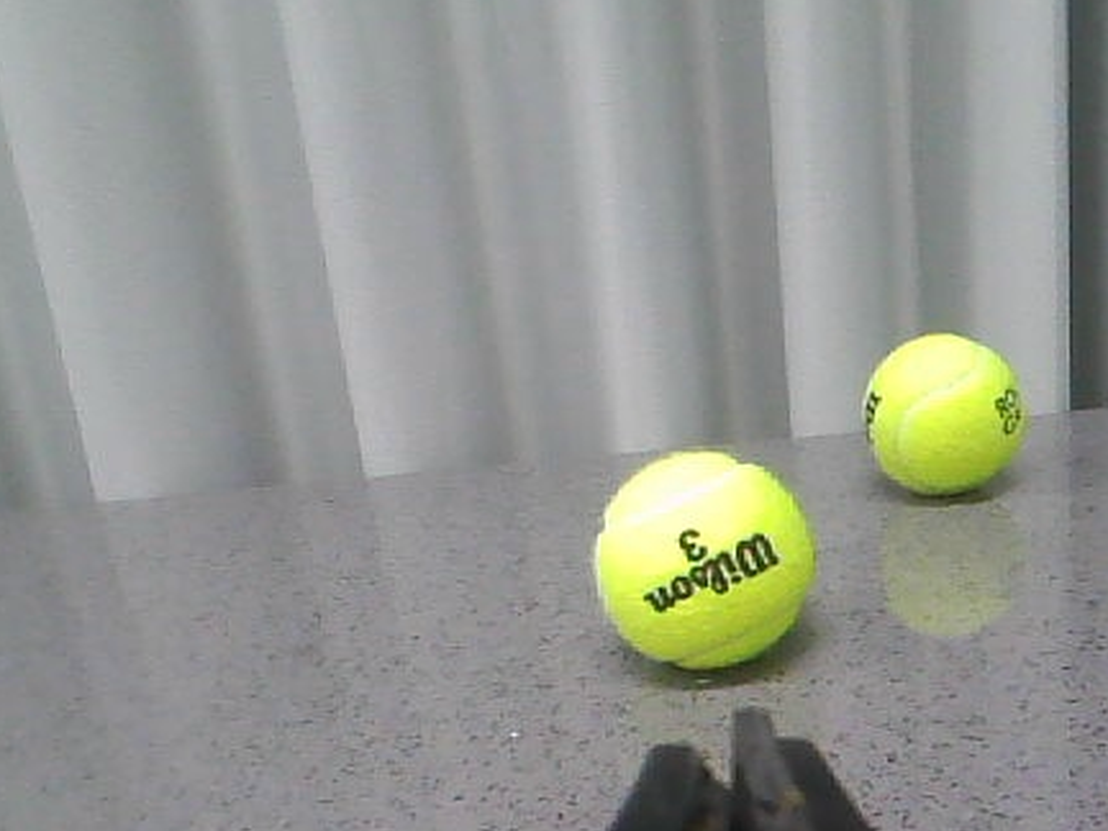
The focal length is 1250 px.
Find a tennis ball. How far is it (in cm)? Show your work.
Position in the image: (704, 557)
Edge pixels: (596, 560), (814, 560)
Span in pixels = 814 - 596 = 218 px
Actual span ≈ 6.7 cm
Distance = focal length × actual span / span in pixels = 1250 × 6.7 / 218 = 38.4 cm
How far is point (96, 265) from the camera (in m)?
0.637
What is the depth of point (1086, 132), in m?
0.642
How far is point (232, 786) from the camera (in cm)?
35.9
